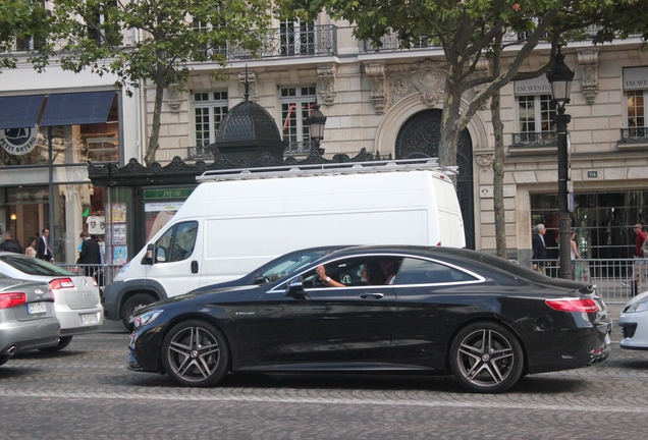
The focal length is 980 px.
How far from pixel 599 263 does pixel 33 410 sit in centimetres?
1312

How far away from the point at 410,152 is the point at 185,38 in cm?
862

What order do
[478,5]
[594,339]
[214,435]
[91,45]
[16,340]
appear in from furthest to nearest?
[91,45] > [478,5] > [16,340] > [594,339] > [214,435]

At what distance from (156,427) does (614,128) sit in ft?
73.7

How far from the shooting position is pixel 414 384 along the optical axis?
1009cm

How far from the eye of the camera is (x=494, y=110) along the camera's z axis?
21312mm

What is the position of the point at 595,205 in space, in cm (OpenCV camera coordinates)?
(780, -42, 2812)

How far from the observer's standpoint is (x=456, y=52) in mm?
18562

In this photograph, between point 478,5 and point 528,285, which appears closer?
point 528,285

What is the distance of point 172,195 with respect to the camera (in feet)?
62.6

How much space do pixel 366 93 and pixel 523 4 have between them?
1244 centimetres

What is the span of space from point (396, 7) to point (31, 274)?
27.2ft

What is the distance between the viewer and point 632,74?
27766 millimetres

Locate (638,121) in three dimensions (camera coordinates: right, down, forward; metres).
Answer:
(8.95, -2.80, 27.88)

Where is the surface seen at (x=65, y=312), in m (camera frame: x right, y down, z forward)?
(-3.56, 1.27, 13.48)

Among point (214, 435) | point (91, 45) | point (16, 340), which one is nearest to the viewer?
point (214, 435)

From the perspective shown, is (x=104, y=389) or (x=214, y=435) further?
(x=104, y=389)

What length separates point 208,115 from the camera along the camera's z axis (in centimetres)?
3041

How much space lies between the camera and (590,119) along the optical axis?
27922 millimetres

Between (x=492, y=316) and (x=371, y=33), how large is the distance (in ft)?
32.9

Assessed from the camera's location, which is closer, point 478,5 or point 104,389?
point 104,389

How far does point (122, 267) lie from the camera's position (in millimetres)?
17812

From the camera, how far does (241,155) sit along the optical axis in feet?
68.4
